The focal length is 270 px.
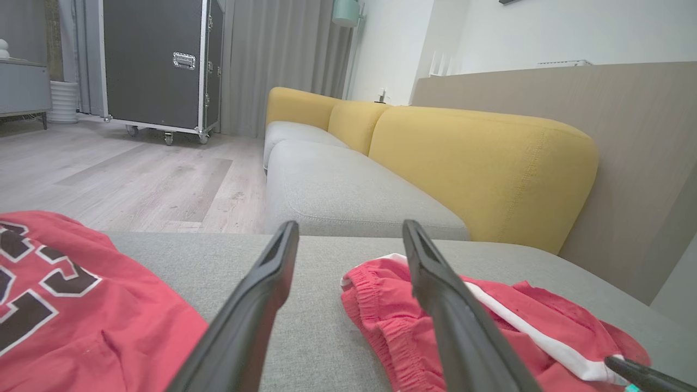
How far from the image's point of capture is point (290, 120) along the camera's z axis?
2664mm

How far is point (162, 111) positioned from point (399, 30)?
203.3 centimetres

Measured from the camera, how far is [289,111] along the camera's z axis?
8.654ft

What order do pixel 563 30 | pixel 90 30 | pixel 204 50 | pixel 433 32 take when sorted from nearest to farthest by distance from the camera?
1. pixel 563 30
2. pixel 433 32
3. pixel 204 50
4. pixel 90 30

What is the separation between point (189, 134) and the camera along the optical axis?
2.577 m

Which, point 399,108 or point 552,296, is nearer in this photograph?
point 552,296

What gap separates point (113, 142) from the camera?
2.000 meters

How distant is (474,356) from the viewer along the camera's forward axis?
5.8 cm

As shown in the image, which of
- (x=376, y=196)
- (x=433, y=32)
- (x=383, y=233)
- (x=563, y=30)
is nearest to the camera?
(x=383, y=233)

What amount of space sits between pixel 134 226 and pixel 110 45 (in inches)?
70.02

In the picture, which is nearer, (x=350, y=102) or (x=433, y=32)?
(x=433, y=32)

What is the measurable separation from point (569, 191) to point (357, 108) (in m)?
1.520

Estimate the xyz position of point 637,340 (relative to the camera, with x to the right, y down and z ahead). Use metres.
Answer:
(0.387, 0.177, 0.332)

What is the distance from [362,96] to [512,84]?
189.4cm

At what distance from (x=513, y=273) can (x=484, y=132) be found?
1.868 ft

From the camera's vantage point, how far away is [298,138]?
5.447ft

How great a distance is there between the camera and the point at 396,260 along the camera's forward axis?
0.890ft

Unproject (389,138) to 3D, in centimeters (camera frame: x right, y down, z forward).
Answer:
(22.2, -38.5, 147.2)

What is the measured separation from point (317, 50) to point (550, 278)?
3.589m

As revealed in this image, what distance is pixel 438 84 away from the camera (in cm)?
162.5

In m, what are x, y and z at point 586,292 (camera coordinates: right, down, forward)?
(0.403, 0.144, 0.437)

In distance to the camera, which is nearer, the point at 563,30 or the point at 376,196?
the point at 376,196

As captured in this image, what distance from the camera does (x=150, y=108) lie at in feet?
6.841
